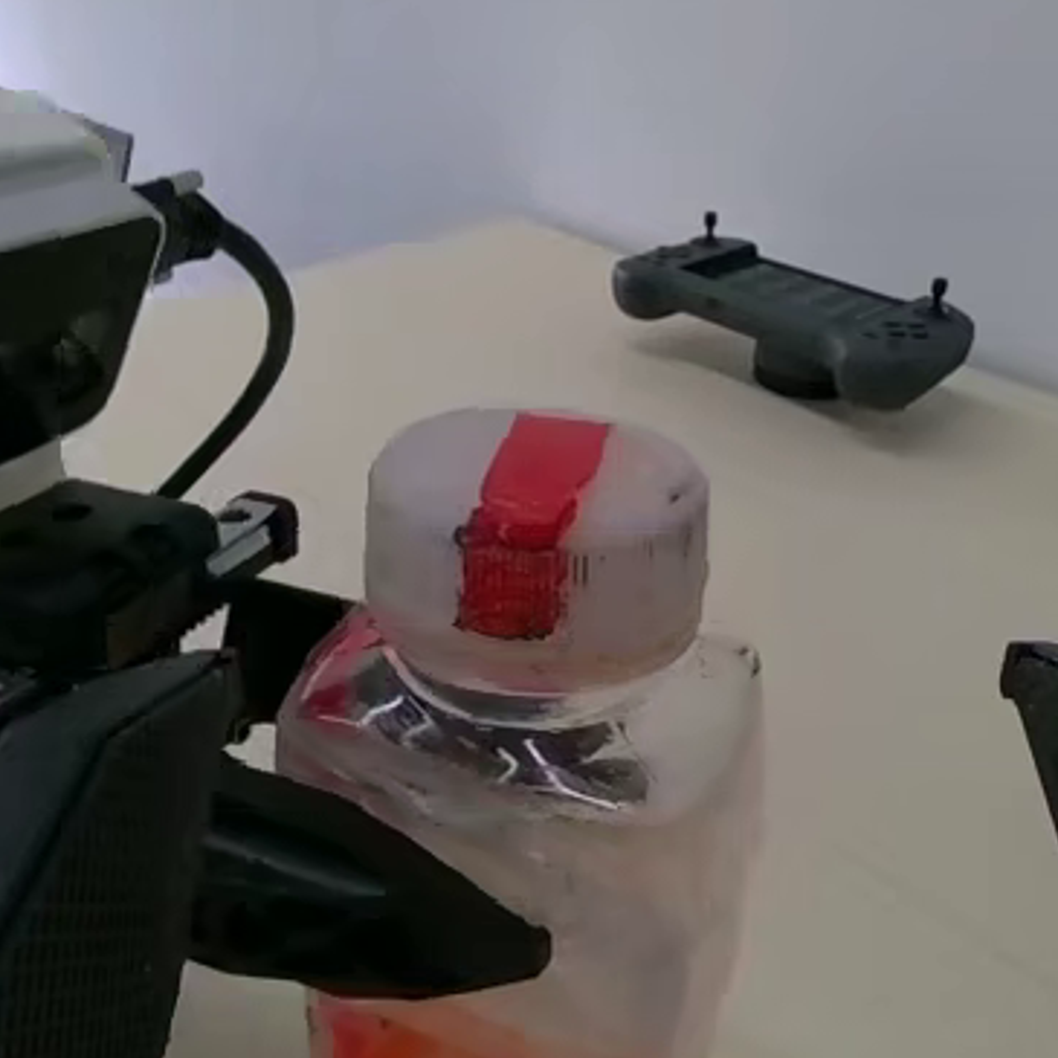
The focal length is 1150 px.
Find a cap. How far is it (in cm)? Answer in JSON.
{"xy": [534, 549], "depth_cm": 11.0}
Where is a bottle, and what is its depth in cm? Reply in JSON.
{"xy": [520, 700], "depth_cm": 12.2}
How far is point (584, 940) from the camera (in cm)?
13.1
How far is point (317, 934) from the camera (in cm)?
12.5
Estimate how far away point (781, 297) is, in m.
0.619
